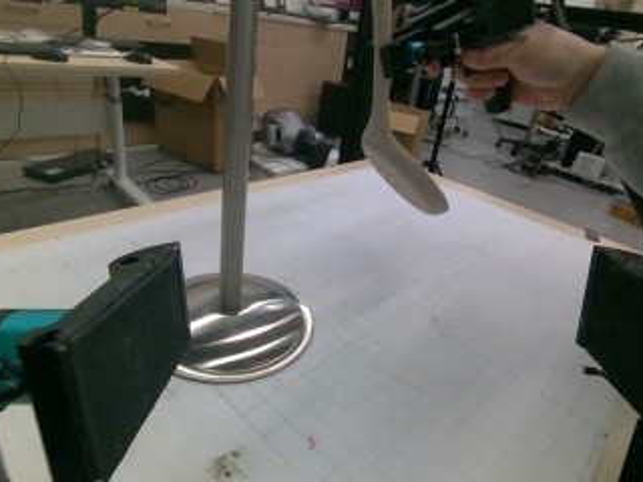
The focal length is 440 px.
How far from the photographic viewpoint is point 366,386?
339 millimetres

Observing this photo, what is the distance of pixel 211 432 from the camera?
28.7 centimetres

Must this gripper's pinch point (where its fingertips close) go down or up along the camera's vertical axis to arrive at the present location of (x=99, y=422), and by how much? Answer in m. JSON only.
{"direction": "down", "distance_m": 0.018}

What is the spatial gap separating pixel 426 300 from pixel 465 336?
6.1 cm

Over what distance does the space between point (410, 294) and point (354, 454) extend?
0.21 meters

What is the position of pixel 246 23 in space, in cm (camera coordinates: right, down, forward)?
(-4.8, -14.1, 28.2)

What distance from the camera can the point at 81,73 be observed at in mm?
1445

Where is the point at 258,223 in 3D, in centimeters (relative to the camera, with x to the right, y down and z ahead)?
(-8.1, -2.2, 56.7)

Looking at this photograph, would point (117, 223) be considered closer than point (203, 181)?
Yes

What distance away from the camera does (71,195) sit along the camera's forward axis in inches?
77.69

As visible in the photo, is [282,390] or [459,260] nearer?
[282,390]

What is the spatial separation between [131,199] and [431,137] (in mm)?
2557

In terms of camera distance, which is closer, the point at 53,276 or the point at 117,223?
the point at 53,276

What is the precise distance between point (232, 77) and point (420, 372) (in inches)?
10.63

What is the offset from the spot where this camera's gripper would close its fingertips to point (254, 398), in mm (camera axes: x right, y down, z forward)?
(-63, 106, 204)

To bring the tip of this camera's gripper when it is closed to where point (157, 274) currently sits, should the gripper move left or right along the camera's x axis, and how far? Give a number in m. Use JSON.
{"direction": "left", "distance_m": 0.044}

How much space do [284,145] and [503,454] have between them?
2.59 m

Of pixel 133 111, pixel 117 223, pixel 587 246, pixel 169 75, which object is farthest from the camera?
pixel 133 111

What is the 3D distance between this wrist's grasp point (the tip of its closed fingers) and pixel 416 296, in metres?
0.36

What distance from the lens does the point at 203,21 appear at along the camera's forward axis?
2.66m

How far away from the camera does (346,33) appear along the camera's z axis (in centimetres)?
354.6

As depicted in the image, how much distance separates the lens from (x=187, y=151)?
249.4 cm

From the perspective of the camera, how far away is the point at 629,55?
32.9 cm

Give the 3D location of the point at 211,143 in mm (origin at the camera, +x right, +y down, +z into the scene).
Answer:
(-582, -520, 2355)

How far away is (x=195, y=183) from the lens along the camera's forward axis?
89.87 inches

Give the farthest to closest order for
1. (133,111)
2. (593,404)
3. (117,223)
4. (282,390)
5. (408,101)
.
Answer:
(408,101) → (133,111) → (117,223) → (593,404) → (282,390)

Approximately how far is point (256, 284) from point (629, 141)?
1.144 ft
